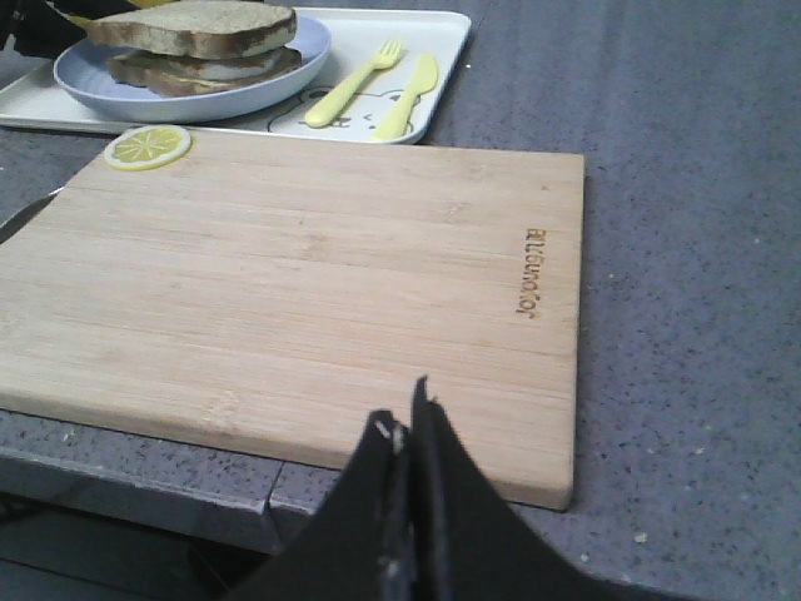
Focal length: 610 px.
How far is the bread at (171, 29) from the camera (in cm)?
49.3
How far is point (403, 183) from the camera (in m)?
0.382
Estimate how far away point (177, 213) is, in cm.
37.2
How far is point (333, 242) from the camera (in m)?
0.342
